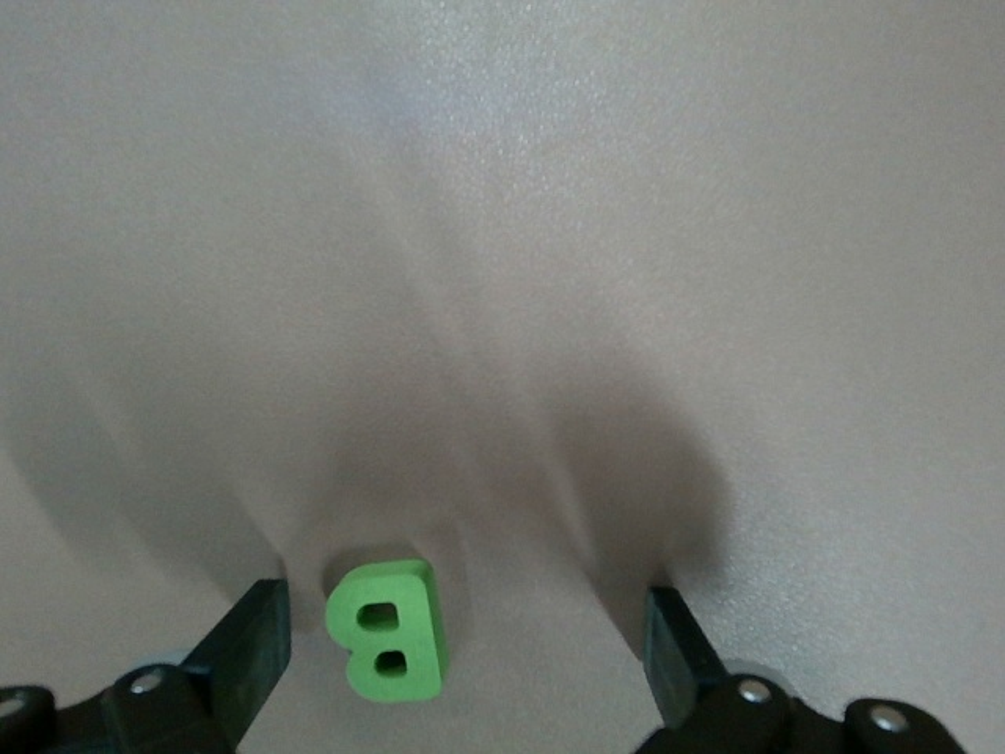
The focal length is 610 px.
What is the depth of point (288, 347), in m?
0.137
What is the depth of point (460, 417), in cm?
13.8
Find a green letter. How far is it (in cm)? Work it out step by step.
Position in the image: (385, 605)
Edge pixels: (374, 565), (397, 701)
Span in the image = √((397 − 374)² + (701 − 565)²) = 138 px
True span ≈ 3.2 cm
Distance from the camera = focal length × true span / span in the image = 610 × 3.2 / 138 = 14.1 cm
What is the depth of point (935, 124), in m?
0.124
